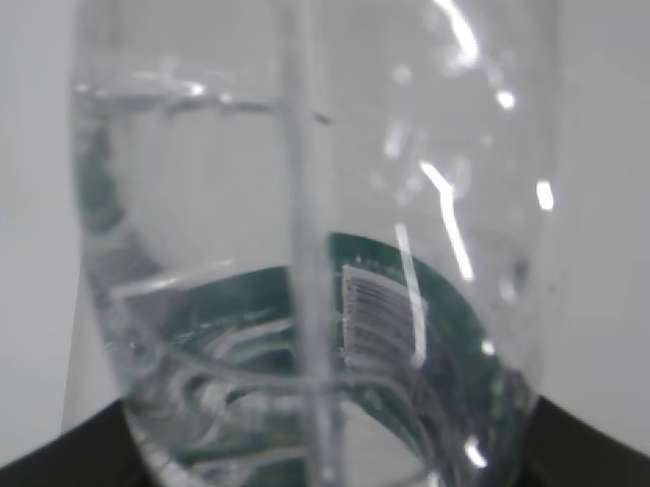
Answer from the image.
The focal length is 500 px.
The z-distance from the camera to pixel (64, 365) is 0.432 meters.
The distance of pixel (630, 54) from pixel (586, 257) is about 0.150 meters.
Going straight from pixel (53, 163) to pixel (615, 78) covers 0.453 meters.
